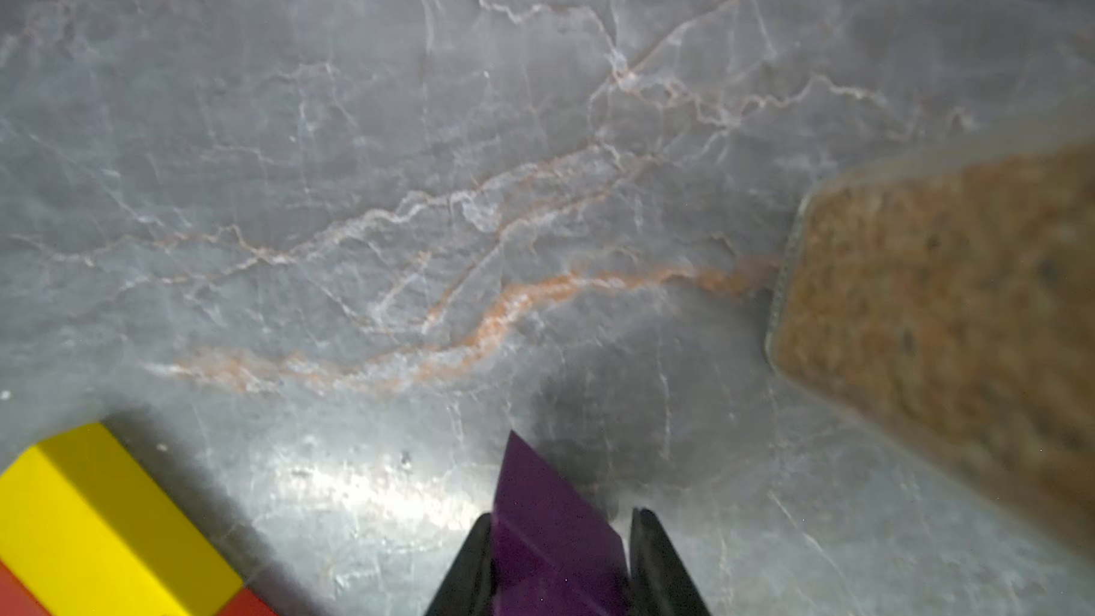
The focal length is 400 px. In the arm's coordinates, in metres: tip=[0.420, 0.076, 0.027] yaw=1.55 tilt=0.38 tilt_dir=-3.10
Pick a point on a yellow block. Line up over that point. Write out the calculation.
Yellow block: at (102, 547)
Where the gripper would land: (567, 532)
Gap right in the image ~ -0.120 m
Gap up in the image ~ -0.009 m
Image right, in the arm's axes = (cos(yaw), sin(yaw)) = (cos(1.55), sin(1.55)) = (0.021, 1.000)
Image up, in the arm's axes = (-sin(yaw), cos(yaw)) = (-1.000, 0.021)
Move = gap right * image right + gap up * image up = -0.120 * (0.021, 1.000) + (-0.009) * (-1.000, 0.021) = (0.006, -0.120) m
New position = tip + move = (0.420, 0.076) + (0.006, -0.120) = (0.426, -0.044) m
Length of the move = sqrt(0.006**2 + (-0.120)**2) = 0.120 m
Lined up to begin with (within 0.02 m)? 0.120 >= 0.02, so no
